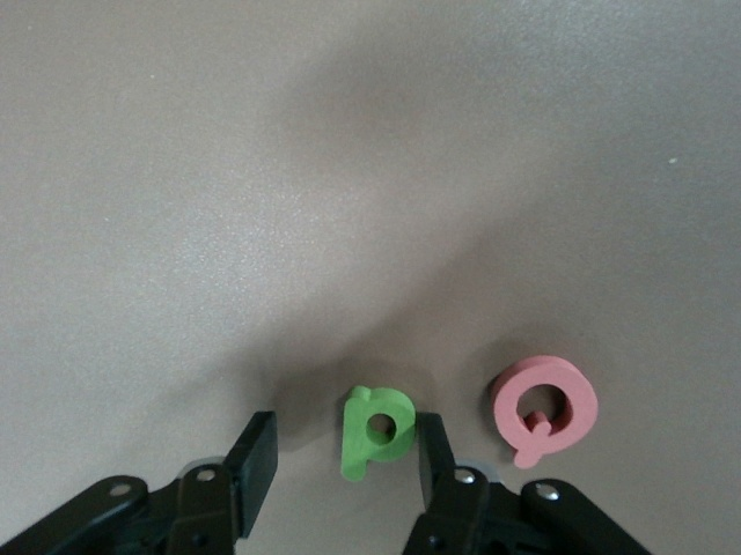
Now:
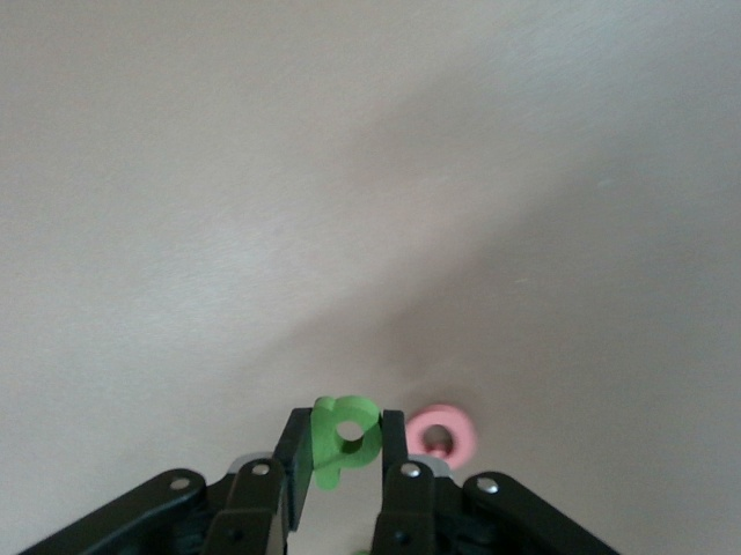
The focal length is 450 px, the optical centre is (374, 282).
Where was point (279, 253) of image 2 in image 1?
[299, 139]
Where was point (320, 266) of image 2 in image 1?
[361, 155]
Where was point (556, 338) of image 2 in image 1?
[716, 248]
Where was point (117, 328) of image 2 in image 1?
[70, 267]
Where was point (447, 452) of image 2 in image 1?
[553, 424]
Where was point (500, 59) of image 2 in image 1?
out of view
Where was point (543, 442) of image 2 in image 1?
[689, 402]
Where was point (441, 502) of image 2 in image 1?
on the gripper
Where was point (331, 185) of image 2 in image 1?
[374, 24]
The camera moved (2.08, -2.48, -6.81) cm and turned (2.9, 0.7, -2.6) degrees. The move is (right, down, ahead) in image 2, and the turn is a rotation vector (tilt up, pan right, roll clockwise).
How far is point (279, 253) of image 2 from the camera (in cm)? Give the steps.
Match in image 1: (299, 139)
Lens distortion: small
Corrected for the turn = (299, 139) rotated by (-2.9, -0.7, 2.6) degrees = (300, 160)
Disparity in y = 160 - 253 = -93 px
Pixels from centre = 160 - 282 = -122 px
Depth = (focal length · move down - pixels from centre · move ahead) / disparity = (450 · (-2.48) - (-122) · (-6.81)) / (-93) = (-1116 - 830.82) / (-93) = -1946.82 / (-93) = 20.9 cm
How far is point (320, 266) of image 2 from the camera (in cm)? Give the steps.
Match in image 1: (361, 155)
Lens distortion: small
Corrected for the turn = (361, 155) rotated by (-2.9, -0.7, 2.6) degrees = (361, 179)
Disparity in y = 179 - 266 = -87 px
Pixels from centre = 179 - 282 = -103 px
Depth = (focal length · move down - pixels from centre · move ahead) / disparity = (450 · (-2.48) - (-103) · (-6.81)) / (-87) = (-1116 - 701.43) / (-87) = -1817.43 / (-87) = 20.9 cm
